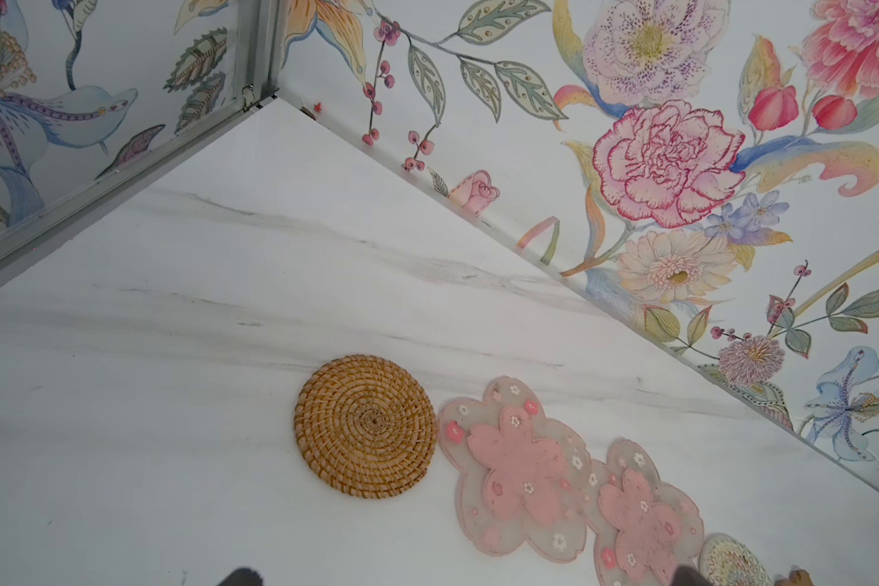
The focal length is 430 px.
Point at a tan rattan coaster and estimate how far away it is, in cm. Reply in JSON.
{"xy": [367, 435], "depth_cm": 31.1}
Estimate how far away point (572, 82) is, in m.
0.439
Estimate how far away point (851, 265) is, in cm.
49.9
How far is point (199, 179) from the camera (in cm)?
35.9
